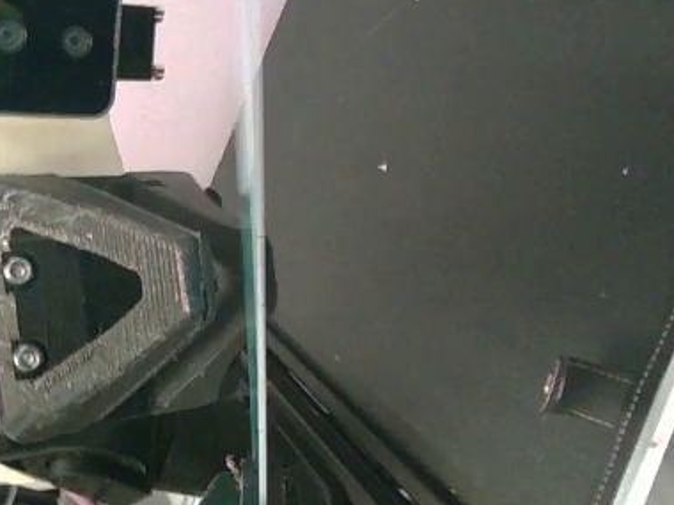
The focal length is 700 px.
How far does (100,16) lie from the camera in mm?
187

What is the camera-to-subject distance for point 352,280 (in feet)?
1.333

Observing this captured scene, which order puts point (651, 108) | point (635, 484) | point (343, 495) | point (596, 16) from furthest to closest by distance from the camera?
point (343, 495) > point (596, 16) > point (651, 108) > point (635, 484)

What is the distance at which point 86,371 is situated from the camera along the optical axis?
141 millimetres

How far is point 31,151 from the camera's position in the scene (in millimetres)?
186

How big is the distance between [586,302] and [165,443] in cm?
22.5

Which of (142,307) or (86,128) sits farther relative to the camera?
(86,128)

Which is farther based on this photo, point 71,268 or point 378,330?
point 378,330

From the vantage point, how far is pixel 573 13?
33.2 centimetres

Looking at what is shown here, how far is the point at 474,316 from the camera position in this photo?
32.3 cm

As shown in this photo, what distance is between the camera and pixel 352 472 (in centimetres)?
35.5

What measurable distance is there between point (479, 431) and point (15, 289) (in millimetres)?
209

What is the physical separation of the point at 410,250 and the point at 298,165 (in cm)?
15.7

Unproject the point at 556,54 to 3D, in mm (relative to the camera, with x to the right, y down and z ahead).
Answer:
(99, -90, 333)

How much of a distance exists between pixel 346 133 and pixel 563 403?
24.4 cm

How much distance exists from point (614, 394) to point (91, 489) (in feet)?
0.830

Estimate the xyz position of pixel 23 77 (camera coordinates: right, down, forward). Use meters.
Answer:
(-0.085, -0.048, 0.181)

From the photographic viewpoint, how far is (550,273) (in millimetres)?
297

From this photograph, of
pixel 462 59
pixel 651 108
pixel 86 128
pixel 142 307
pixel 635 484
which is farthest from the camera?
pixel 462 59

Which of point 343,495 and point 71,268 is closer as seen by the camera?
point 71,268

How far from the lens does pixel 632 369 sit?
0.256 meters

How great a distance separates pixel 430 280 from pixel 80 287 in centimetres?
22.0

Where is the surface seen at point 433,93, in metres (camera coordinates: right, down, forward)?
(0.052, -0.088, 0.397)
